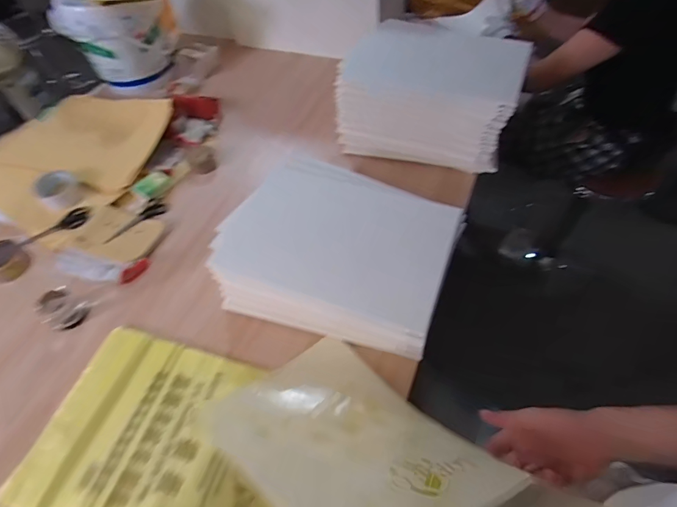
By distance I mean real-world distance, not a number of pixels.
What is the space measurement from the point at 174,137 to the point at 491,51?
2.744ft

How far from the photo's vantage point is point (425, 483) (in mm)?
382

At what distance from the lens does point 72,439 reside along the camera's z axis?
23.69 inches

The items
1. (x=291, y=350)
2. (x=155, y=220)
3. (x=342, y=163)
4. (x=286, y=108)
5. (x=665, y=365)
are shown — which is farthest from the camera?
(x=665, y=365)

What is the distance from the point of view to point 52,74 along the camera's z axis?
219.7cm

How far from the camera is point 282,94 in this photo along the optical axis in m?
1.217

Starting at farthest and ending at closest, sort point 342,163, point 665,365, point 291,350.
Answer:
point 665,365
point 342,163
point 291,350

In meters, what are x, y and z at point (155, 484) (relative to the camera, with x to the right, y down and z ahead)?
(-0.269, 0.339, 0.578)

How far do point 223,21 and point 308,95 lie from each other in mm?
517

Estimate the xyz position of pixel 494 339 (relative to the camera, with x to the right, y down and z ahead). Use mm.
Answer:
(706, 391, 1787)

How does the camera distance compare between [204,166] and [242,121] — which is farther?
[242,121]

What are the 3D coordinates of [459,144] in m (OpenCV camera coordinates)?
(0.284, -0.255, 0.924)

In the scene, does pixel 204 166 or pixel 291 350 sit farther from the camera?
pixel 204 166

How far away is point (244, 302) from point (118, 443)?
28.6 centimetres

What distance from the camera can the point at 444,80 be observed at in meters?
1.178

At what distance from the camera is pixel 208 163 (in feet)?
3.168

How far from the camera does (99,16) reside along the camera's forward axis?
0.978 metres

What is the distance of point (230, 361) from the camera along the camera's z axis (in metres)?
0.676

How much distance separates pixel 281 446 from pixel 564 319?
1.611 m

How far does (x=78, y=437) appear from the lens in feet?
1.982

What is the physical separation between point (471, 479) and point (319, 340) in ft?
1.130

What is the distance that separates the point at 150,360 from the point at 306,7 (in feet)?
4.141

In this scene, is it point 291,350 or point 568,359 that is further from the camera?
point 568,359
